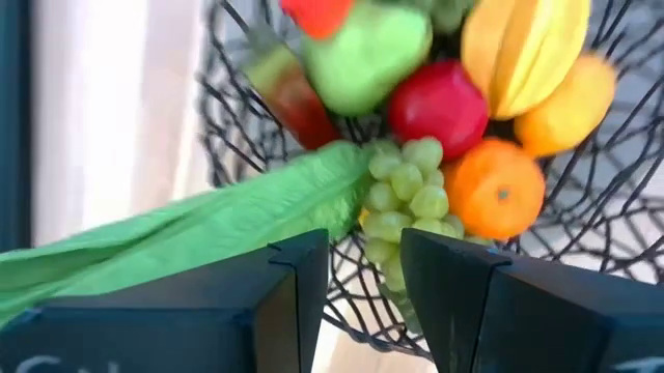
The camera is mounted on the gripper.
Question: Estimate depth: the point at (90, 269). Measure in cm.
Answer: 12.4 cm

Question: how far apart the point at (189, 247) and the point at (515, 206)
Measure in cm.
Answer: 20.1 cm

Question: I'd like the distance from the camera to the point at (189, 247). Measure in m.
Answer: 0.137 m

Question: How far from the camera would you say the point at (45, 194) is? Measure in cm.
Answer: 33.1 cm

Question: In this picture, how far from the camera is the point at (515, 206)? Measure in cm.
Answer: 22.4 cm

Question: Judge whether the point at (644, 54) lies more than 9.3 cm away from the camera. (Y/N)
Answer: Y

